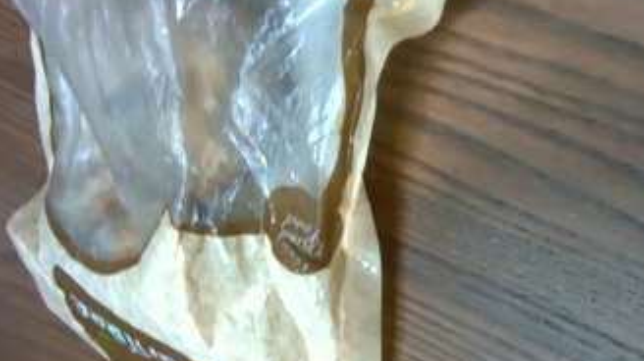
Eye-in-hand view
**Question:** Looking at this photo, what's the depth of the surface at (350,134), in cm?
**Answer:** 13.5 cm

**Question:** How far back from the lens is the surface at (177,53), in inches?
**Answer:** 5.9 in

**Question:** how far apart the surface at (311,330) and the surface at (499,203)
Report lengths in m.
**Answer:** 0.059 m

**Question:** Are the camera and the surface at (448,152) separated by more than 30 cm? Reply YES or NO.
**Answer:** NO

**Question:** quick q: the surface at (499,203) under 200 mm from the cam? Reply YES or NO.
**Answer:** YES

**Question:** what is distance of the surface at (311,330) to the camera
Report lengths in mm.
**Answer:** 163 mm

